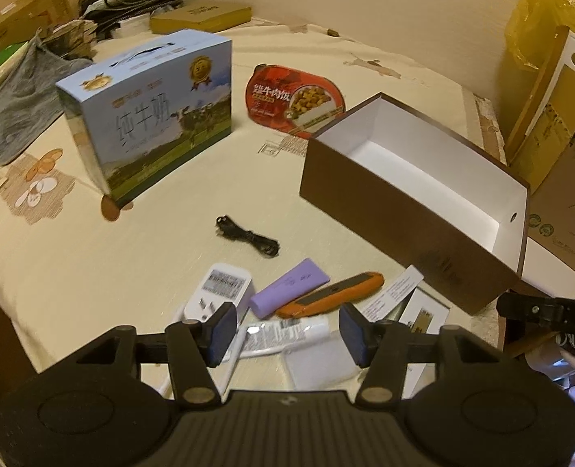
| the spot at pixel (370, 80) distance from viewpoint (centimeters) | 82.3 |
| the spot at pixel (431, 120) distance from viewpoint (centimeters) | 49.2 |
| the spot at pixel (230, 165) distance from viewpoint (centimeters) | 52.1 |
